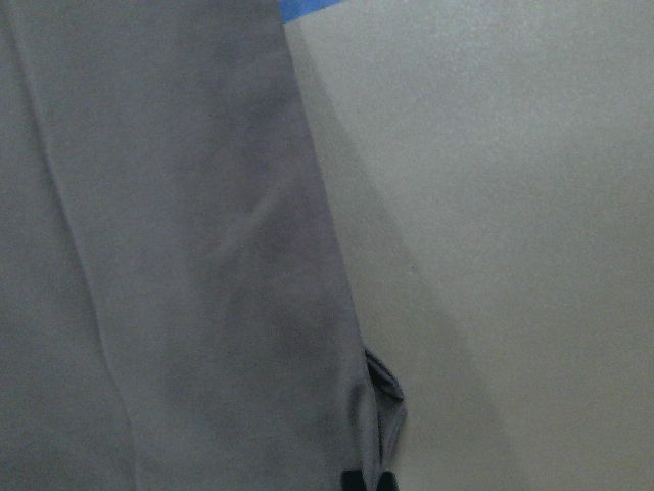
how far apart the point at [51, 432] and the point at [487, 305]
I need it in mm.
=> I get 188 mm.
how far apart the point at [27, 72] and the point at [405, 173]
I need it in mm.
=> I get 167 mm.
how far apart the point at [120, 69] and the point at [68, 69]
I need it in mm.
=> I get 24 mm.
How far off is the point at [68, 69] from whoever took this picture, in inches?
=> Around 7.8 in.
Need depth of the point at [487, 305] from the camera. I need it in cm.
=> 16.2 cm or so.
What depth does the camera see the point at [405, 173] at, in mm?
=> About 171 mm.
